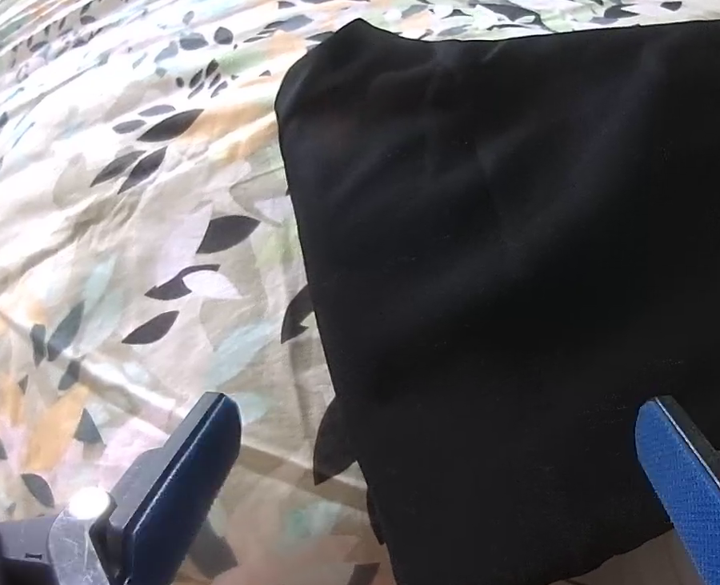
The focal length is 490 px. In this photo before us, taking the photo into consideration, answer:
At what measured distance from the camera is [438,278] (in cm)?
16.4

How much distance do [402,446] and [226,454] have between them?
0.065m

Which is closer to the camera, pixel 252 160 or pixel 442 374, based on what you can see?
pixel 442 374

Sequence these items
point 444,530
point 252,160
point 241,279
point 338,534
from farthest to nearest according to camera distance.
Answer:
point 252,160
point 241,279
point 338,534
point 444,530

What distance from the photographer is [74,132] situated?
0.321m

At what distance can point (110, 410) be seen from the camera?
201 mm

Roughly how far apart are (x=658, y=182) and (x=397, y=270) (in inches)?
4.01

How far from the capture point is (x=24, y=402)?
0.699ft

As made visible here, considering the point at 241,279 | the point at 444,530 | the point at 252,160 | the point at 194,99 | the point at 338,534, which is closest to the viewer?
the point at 444,530

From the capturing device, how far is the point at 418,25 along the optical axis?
0.299m

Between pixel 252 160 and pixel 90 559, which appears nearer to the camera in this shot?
pixel 90 559

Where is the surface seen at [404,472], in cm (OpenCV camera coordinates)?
(1.2, 5.6, 14.5)

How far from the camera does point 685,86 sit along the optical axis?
0.162 m

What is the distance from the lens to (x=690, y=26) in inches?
6.84

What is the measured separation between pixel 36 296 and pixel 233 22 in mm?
253

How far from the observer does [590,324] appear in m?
0.145

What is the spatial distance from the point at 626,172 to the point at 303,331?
5.57 inches

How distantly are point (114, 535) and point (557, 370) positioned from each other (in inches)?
5.01

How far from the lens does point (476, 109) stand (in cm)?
19.8

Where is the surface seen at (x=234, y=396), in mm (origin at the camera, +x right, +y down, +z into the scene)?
(-52, 42, 195)

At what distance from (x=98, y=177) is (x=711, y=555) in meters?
0.339

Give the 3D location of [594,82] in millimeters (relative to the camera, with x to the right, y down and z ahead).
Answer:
(100, -92, 184)
